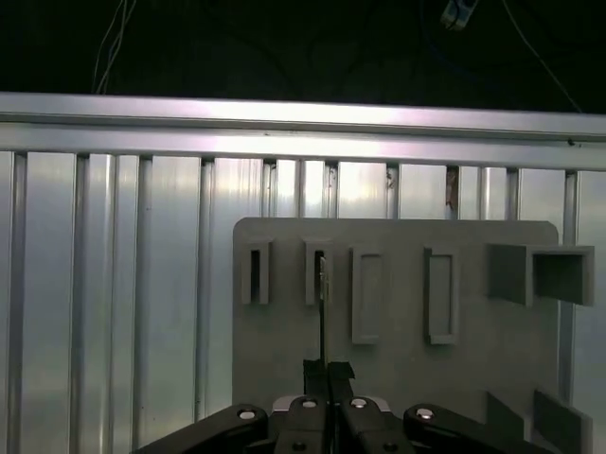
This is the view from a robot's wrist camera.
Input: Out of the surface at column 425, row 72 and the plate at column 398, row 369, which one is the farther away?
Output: That would be the surface at column 425, row 72.
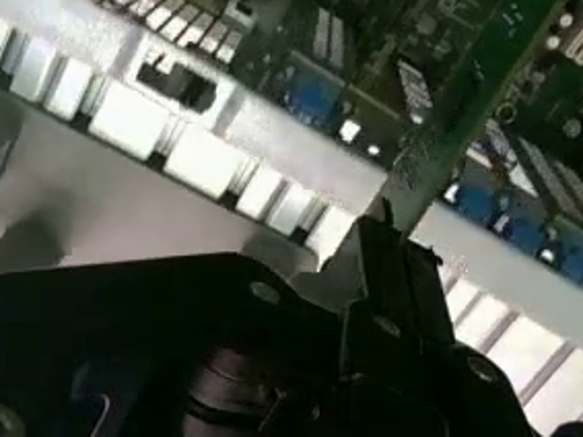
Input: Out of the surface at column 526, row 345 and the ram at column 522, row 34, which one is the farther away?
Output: That would be the surface at column 526, row 345.
